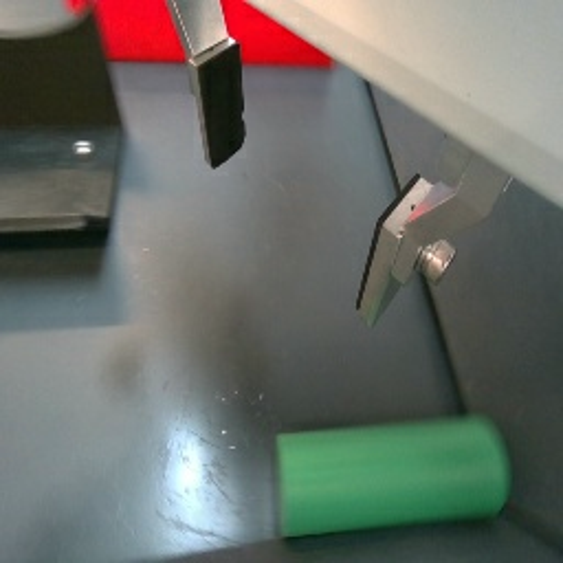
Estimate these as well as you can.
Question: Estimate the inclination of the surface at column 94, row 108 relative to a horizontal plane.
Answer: Approximately 89 deg

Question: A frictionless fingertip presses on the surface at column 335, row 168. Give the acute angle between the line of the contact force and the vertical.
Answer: Approximately 0 deg

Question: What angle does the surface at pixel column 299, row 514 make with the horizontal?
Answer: Approximately 42 deg

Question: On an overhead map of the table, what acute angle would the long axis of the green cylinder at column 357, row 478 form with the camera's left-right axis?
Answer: Approximately 5 deg

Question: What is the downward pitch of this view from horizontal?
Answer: Approximately 56 deg

